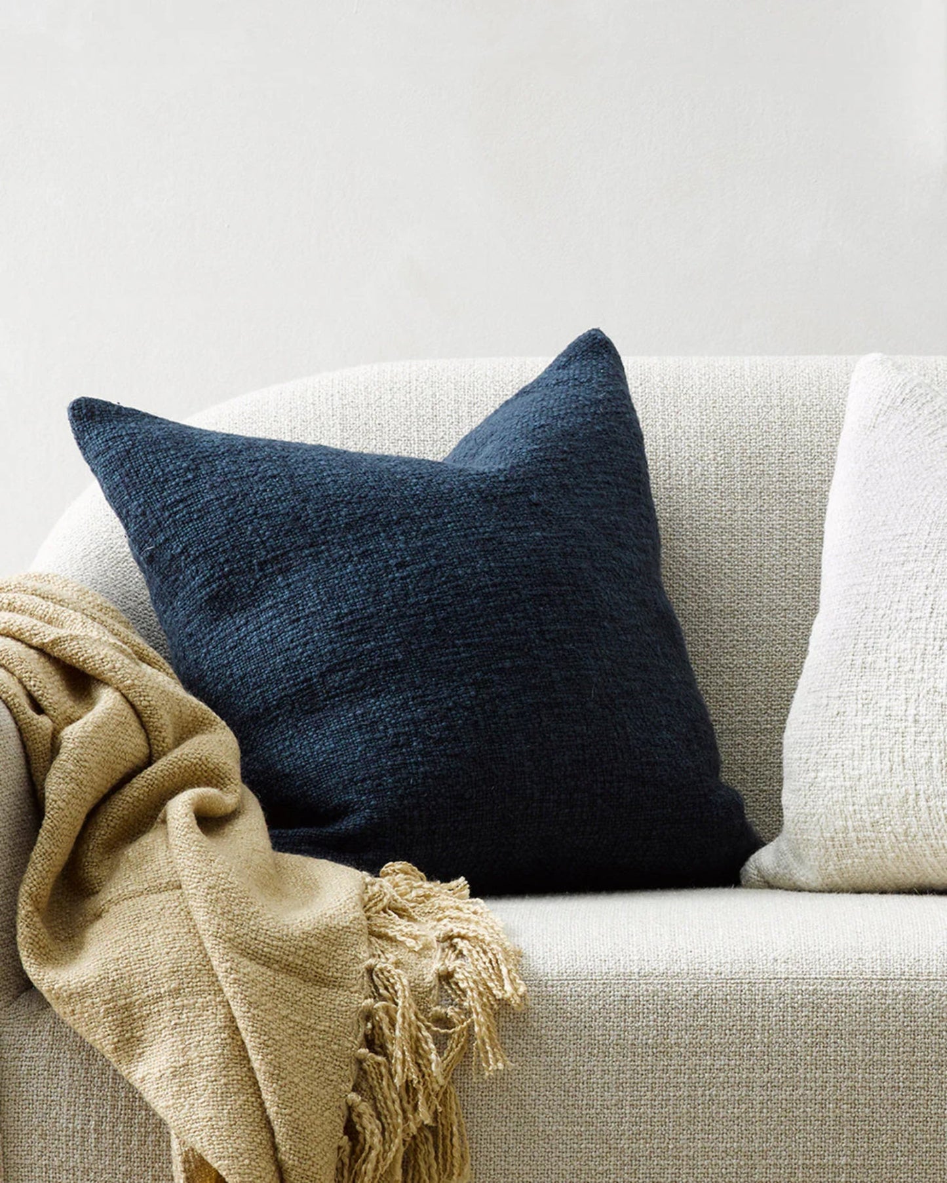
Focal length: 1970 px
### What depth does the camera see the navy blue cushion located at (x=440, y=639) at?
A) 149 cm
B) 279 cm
A

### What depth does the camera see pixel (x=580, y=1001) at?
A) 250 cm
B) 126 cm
B

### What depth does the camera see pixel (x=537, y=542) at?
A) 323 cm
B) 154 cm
B

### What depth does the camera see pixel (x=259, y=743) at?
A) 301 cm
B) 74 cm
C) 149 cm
C

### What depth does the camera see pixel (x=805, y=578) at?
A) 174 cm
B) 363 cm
A

